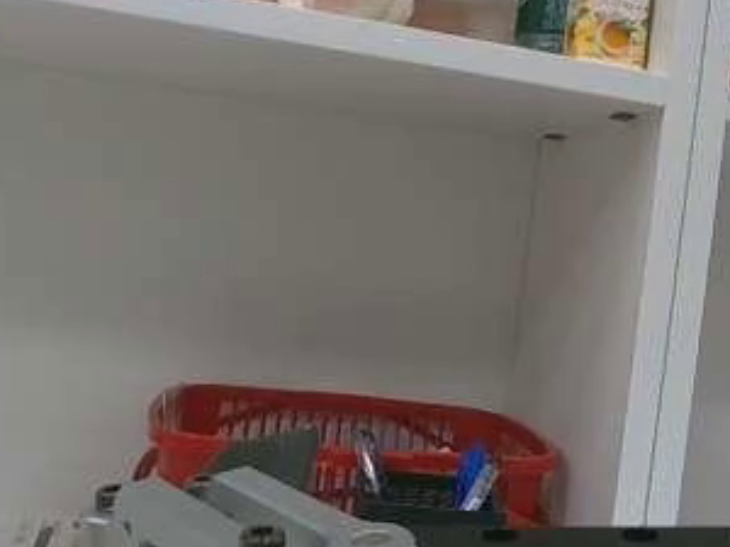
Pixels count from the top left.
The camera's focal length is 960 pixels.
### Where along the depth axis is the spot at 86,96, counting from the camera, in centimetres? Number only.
70.3

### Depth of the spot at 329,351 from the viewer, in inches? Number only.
28.9

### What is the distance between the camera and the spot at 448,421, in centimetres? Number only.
73.4

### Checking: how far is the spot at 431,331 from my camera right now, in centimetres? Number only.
74.2

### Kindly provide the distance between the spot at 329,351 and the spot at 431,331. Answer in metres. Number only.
0.079

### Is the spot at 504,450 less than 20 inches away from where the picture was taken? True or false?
False.

